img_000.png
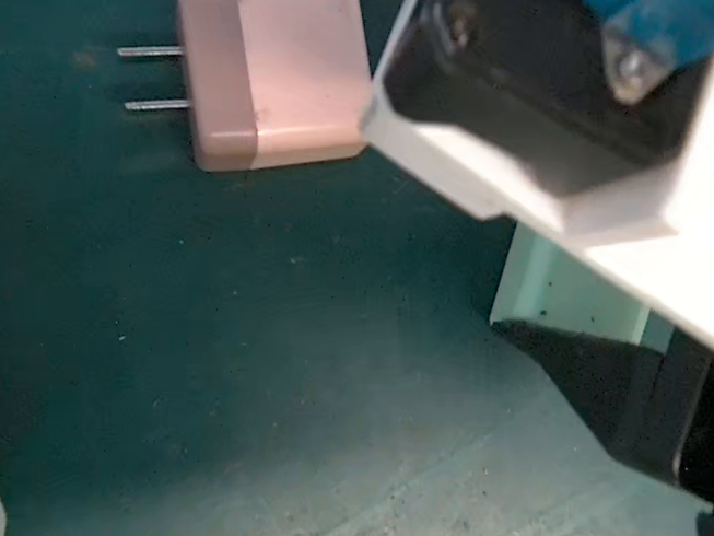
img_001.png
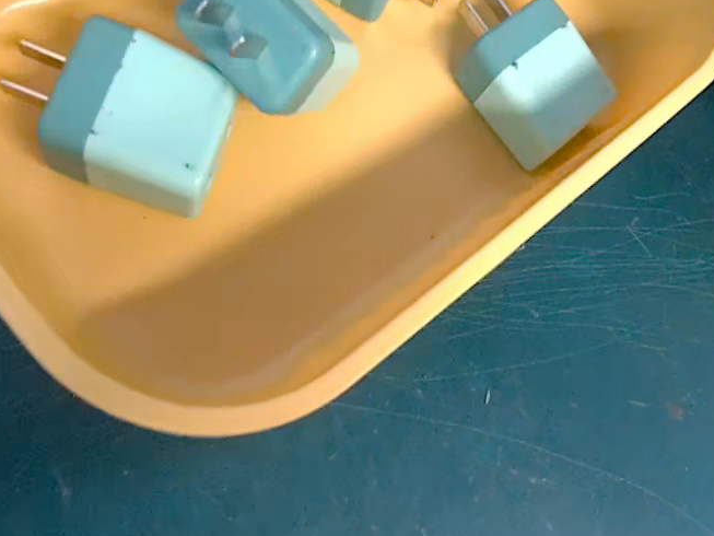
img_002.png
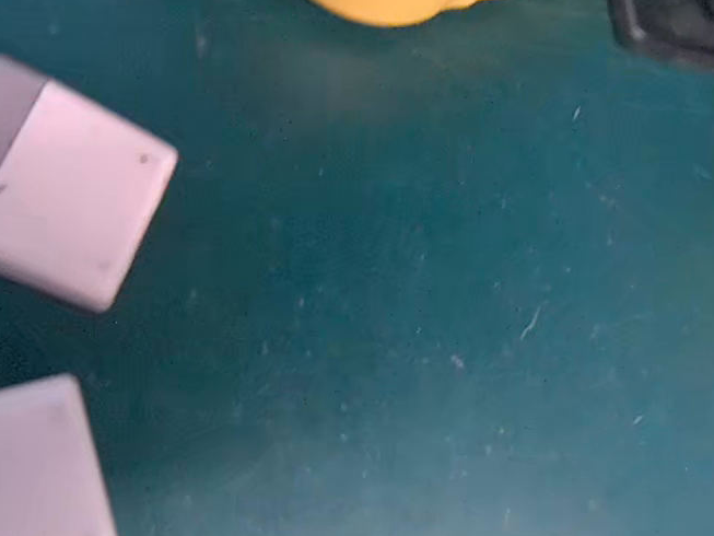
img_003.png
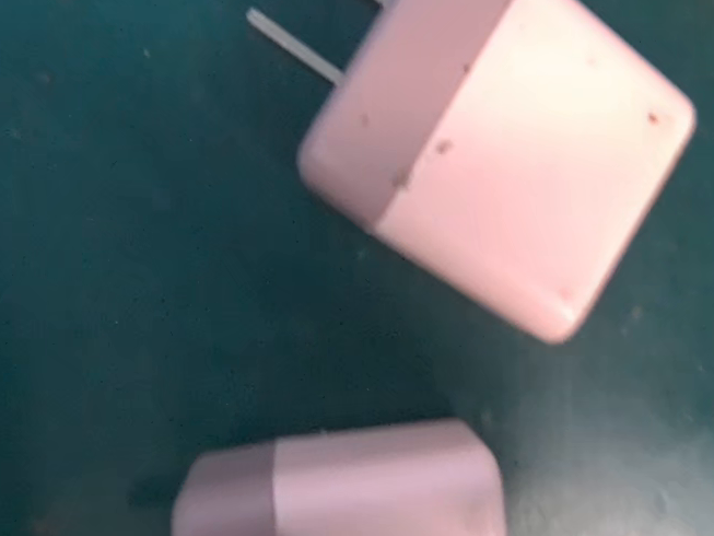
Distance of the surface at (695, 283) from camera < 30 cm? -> yes
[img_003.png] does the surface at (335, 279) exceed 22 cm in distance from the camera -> no
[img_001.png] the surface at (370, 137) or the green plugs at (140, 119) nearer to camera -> The green plugs at (140, 119) is closest.
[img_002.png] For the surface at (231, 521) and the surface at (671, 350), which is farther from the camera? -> The surface at (671, 350), I'd say.
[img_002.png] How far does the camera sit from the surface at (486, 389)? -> Estimated at 22.5 cm.
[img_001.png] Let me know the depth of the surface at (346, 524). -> 22.5 cm.
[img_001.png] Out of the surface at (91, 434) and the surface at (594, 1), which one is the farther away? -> The surface at (594, 1) is deeper.
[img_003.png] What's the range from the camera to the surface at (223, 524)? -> Roughly 9.9 cm.
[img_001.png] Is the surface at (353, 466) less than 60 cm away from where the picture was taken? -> yes
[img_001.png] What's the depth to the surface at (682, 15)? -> 24.0 cm.
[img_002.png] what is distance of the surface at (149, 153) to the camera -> Depth: 18.0 cm.
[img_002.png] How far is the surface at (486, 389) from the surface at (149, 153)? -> Best guess: 11.6 cm.
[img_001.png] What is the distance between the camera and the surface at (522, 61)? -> It's about 24.1 cm away.
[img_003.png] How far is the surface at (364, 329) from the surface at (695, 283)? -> approx 5.9 cm
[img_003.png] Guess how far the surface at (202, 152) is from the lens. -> 11.9 cm or so.
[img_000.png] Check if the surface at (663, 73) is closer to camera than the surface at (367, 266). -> yes
